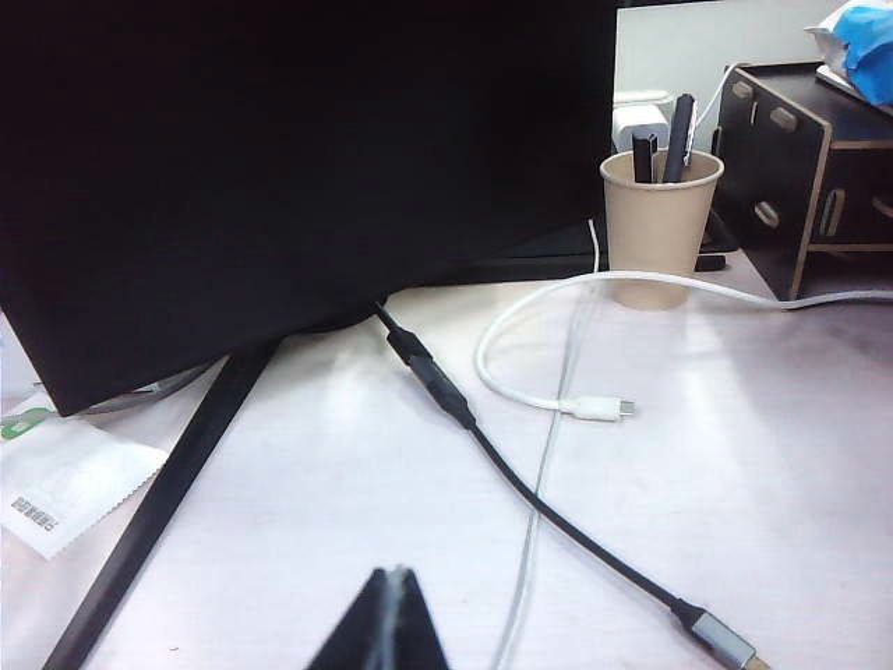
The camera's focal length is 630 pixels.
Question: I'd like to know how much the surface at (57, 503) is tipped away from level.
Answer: 2 deg

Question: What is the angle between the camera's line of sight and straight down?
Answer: 58 deg

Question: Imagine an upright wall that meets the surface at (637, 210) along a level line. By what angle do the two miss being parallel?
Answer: 8 deg

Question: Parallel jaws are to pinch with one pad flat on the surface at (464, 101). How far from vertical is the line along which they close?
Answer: 89 deg

